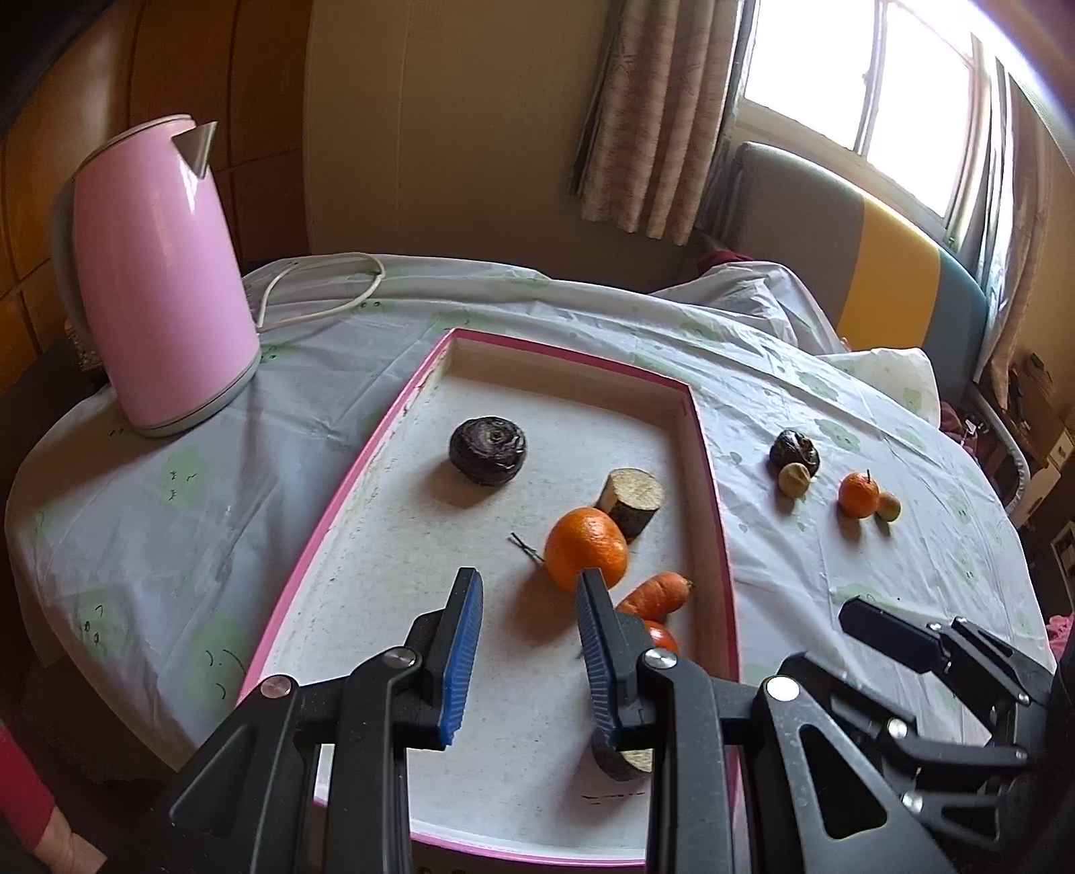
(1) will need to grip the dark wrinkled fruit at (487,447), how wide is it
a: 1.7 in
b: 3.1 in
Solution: a
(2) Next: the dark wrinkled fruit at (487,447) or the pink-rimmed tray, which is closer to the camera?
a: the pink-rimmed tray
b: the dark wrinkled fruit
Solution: a
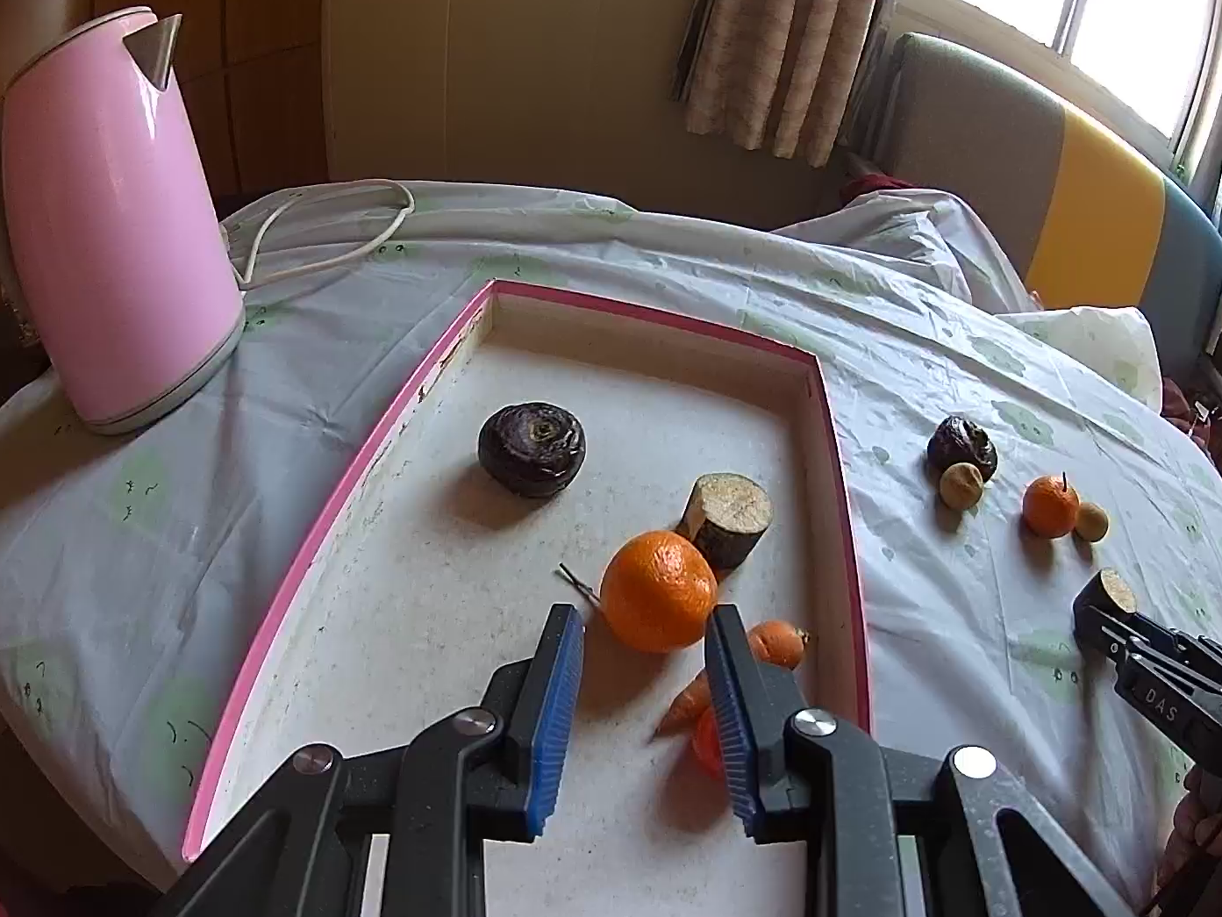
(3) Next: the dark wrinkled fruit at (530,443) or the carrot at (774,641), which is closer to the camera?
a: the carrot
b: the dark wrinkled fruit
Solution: a
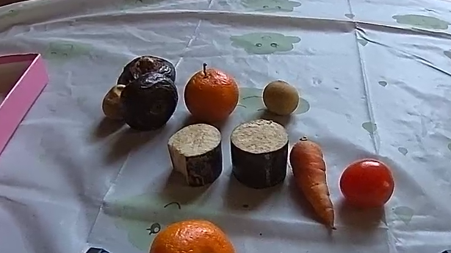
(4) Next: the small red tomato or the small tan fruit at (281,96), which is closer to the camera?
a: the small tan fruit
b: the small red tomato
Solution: b
